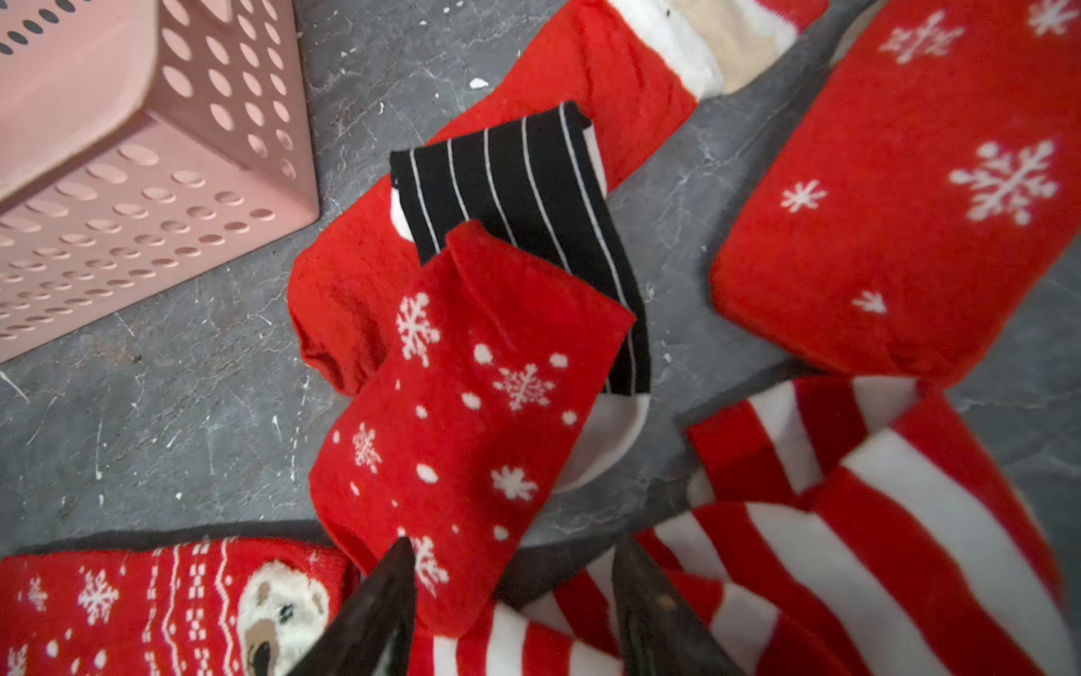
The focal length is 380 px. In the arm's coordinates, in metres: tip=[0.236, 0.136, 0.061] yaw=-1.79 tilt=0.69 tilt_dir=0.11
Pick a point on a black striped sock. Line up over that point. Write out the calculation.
Black striped sock: pixel (527, 187)
Spot straight below the gripper: (557, 507)
Offset right in the image ~ -0.004 m
Offset up in the image ~ 0.107 m
Image right, in the arm's axes = (cos(yaw), sin(yaw)) = (cos(-1.79), sin(-1.79)) = (-0.217, -0.976)
Image up, in the arm's axes = (-sin(yaw), cos(yaw)) = (0.976, -0.217)
Move = offset right * image right + offset up * image up = -0.004 * (-0.217, -0.976) + 0.107 * (0.976, -0.217) = (0.105, -0.019) m
Goal = tip + move = (0.236, 0.136) + (0.105, -0.019) = (0.341, 0.117) m
Length of the move = sqrt(0.105**2 + (-0.019)**2) = 0.107 m
Lined up already (within 0.02 m)? 0.107 >= 0.02, so no
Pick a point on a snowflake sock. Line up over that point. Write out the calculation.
Snowflake sock: pixel (468, 421)
Spot straight below the gripper: (557, 507)
Offset right in the image ~ -0.018 m
Offset up in the image ~ 0.031 m
Image right, in the arm's axes = (cos(yaw), sin(yaw)) = (cos(-1.79), sin(-1.79)) = (-0.217, -0.976)
Image up, in the arm's axes = (-sin(yaw), cos(yaw)) = (0.976, -0.217)
Move = offset right * image right + offset up * image up = -0.018 * (-0.217, -0.976) + 0.031 * (0.976, -0.217) = (0.034, 0.011) m
Goal = tip + move = (0.236, 0.136) + (0.034, 0.011) = (0.270, 0.147) m
Length of the move = sqrt(0.034**2 + 0.011**2) = 0.036 m
Lined up already (within 0.02 m)? 0.036 >= 0.02, so no
